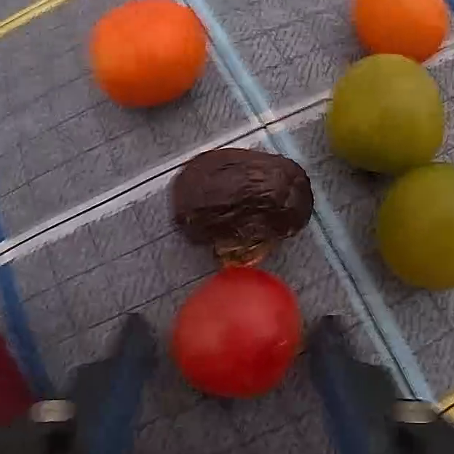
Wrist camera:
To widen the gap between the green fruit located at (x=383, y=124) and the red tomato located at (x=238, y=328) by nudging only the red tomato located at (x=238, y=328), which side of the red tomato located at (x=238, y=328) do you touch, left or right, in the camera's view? right
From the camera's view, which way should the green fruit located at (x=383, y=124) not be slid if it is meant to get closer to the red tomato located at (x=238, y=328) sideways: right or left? right
